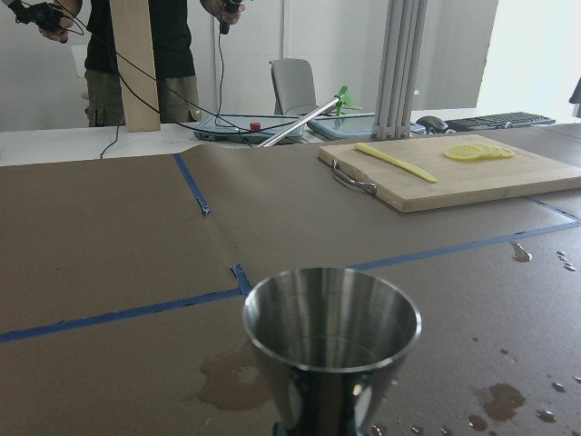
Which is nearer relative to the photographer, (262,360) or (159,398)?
(262,360)

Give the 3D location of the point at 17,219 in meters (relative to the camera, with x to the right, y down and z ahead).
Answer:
(-0.290, -0.001, 0.447)

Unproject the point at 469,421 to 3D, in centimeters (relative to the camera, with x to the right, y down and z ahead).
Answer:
(9.9, 11.2, 23.4)

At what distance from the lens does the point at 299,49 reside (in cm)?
260.8

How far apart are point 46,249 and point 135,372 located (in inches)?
7.83

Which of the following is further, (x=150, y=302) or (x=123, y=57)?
(x=123, y=57)

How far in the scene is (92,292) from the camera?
1.093ft

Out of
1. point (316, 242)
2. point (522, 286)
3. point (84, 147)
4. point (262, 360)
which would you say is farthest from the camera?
point (84, 147)

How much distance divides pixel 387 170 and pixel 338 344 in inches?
16.40

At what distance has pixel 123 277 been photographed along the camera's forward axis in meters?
0.354

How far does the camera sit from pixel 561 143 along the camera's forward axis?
823mm

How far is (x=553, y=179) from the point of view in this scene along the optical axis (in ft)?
1.854

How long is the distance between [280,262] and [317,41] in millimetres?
2538

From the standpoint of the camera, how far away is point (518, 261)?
15.63 inches

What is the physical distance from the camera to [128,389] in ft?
0.813

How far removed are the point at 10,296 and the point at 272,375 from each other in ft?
0.887

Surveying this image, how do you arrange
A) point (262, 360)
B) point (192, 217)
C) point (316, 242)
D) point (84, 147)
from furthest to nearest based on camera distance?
point (84, 147), point (192, 217), point (316, 242), point (262, 360)

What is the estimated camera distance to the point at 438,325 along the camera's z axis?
0.309m

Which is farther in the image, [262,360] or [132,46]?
[132,46]

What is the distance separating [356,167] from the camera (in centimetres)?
58.4

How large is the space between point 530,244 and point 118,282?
0.394 metres

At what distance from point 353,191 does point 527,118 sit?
126.7 cm

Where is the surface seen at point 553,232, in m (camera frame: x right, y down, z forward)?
(0.283, 0.013, 0.454)
